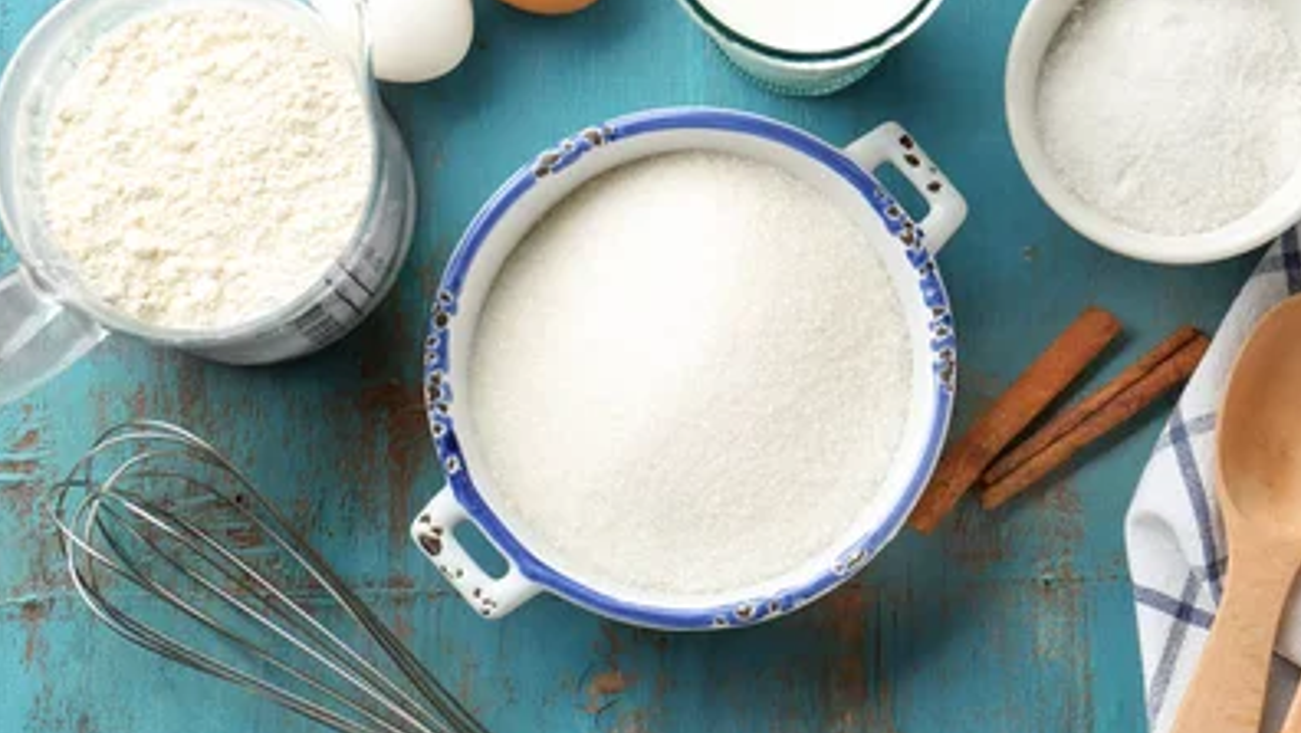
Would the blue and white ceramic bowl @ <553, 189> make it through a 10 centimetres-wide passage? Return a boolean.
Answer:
false
